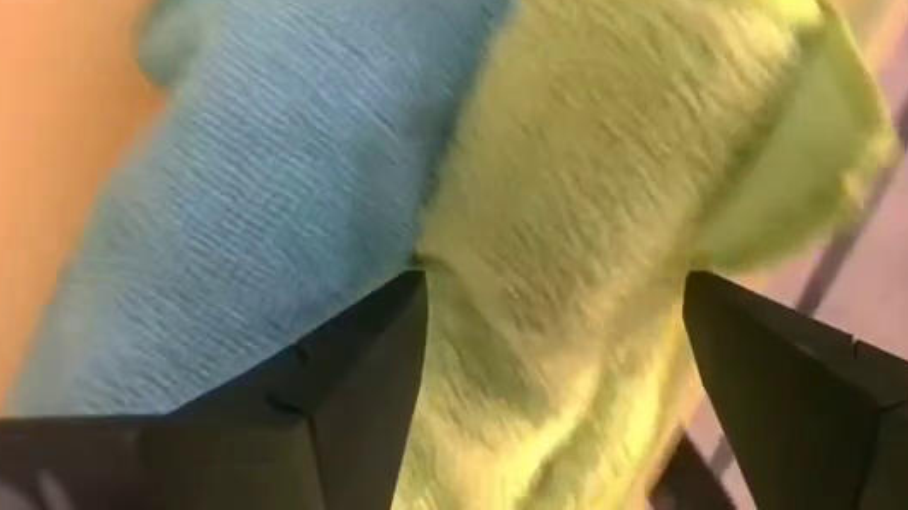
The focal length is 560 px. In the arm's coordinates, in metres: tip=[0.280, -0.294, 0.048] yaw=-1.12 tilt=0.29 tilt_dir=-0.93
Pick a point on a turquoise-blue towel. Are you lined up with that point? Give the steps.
Turquoise-blue towel: at (300, 151)
Going straight down, the gripper lands at: (574, 298)
Offset right in the image ≈ -0.048 m
Offset up in the image ≈ 0.029 m
Image right, in the arm's axes = (cos(yaw), sin(yaw)) = (cos(-1.12), sin(-1.12)) = (0.436, -0.900)
Image up, in the arm's axes = (-sin(yaw), cos(yaw)) = (0.900, 0.436)
Move = offset right * image right + offset up * image up = -0.048 * (0.436, -0.900) + 0.029 * (0.900, 0.436) = (0.005, 0.056) m
New position = tip + move = (0.280, -0.294) + (0.005, 0.056) = (0.285, -0.238) m
Length of the move = sqrt(0.005^2 + 0.056^2) = 0.056 m
Lined up (within 0.02 m)? 0.056 >= 0.02, so no
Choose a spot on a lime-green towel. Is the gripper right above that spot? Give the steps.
Lime-green towel: at (640, 117)
Going straight down, the gripper lands at: (574, 298)
Offset right in the image ≈ 0.012 m
Offset up in the image ≈ 0.035 m
Image right, in the arm's axes = (cos(yaw), sin(yaw)) = (cos(-1.12), sin(-1.12)) = (0.436, -0.900)
Image up, in the arm's axes = (-sin(yaw), cos(yaw)) = (0.900, 0.436)
Move = offset right * image right + offset up * image up = 0.012 * (0.436, -0.900) + 0.035 * (0.900, 0.436) = (0.037, 0.004) m
New position = tip + move = (0.280, -0.294) + (0.037, 0.004) = (0.317, -0.290) m
Length of the move = sqrt(0.037^2 + 0.004^2) = 0.037 m
Lined up (within 0.02 m)? 0.037 >= 0.02, so no
